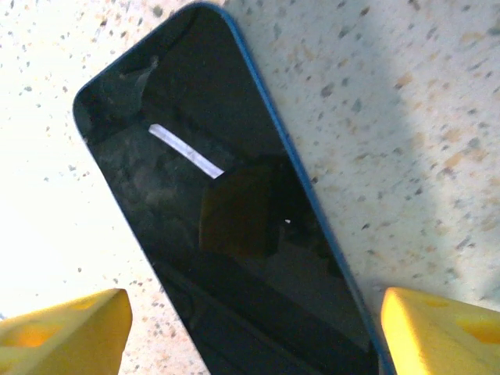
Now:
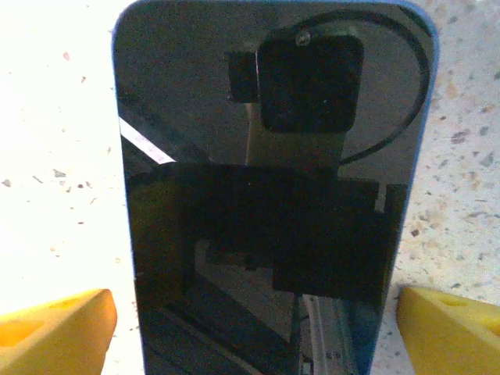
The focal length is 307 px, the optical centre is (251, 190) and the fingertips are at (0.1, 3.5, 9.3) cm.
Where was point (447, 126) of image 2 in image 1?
[314, 84]
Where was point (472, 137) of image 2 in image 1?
[337, 89]
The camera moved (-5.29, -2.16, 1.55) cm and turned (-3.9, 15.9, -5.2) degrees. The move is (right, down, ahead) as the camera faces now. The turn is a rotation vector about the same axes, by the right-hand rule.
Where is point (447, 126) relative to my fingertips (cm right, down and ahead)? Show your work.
In image 1: (314, 84)
Lens distortion: small
With the camera's turn undone = (314, 84) rotated by (3.9, -15.9, 5.2) degrees = (239, 65)
Parallax in x = 239 − 447 = -208 px
Pixels from centre = 239 − 251 = -12 px
Depth = (focal length × move right − pixels from centre × move ahead) / parallax = (307 × (-5.29) − (-12) × 1.55) / (-208) = (-1624.03 − (-18.6)) / (-208) = -1605.43 / (-208) = 7.7 cm
Right of the camera = (x − centre x) × depth / focal length = (447 − 251) × 7.7 / 307 = 4.9 cm
Down from the camera = (y − centre y) × depth / focal length = (126 − 190) × 7.7 / 307 = -1.6 cm
Offset = (right, down, depth) − fingertips = (4.9, -1.6, 7.7) − (0.1, 3.5, 9.3) = (4.8, -5.1, -1.6) cm
Between the fingers? no
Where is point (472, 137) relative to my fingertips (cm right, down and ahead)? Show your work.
In image 1: (337, 89)
Lens distortion: small
With the camera's turn undone = (337, 89) rotated by (3.9, -15.9, 5.2) degrees = (260, 74)
Parallax in x = 260 − 472 = -212 px
Pixels from centre = 260 − 251 = 9 px
Depth = (focal length × move right − pixels from centre × move ahead) / parallax = (307 × (-5.29) − 9 × 1.55) / (-212) = (-1624.03 − 13.95) / (-212) = -1637.98 / (-212) = 7.7 cm
Right of the camera = (x − centre x) × depth / focal length = (472 − 251) × 7.7 / 307 = 5.5 cm
Down from the camera = (y − centre y) × depth / focal length = (137 − 190) × 7.7 / 307 = -1.3 cm
Offset = (right, down, depth) − fingertips = (5.5, -1.3, 7.7) − (0.1, 3.5, 9.3) = (5.4, -4.8, -1.6) cm
Between the fingers? no
